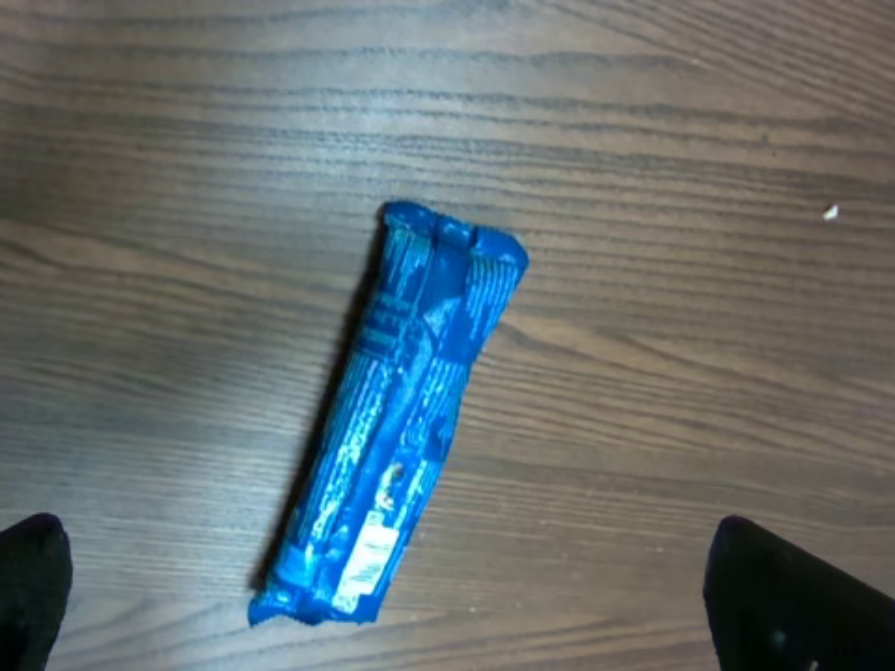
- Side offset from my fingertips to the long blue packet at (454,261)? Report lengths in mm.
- Right 29 mm.
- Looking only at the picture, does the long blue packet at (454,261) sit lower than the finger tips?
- No.
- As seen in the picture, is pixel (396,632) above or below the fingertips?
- Below.
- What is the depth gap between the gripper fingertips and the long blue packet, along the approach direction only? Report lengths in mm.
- About 154 mm.
